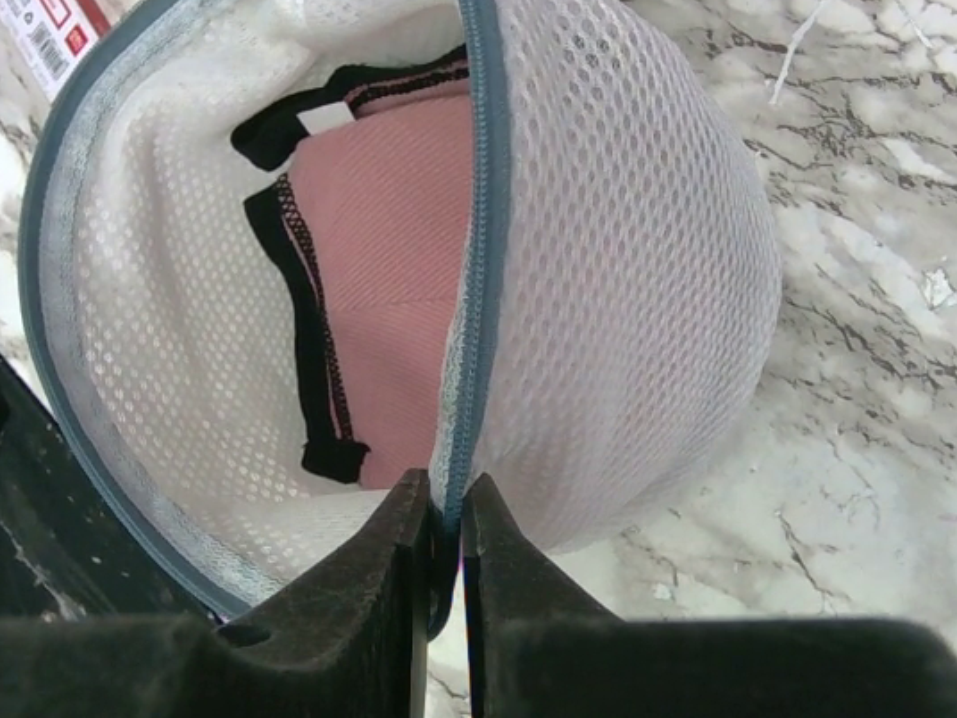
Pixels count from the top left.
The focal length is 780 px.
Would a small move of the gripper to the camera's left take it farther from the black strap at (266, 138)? no
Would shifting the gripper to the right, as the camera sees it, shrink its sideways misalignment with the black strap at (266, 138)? no
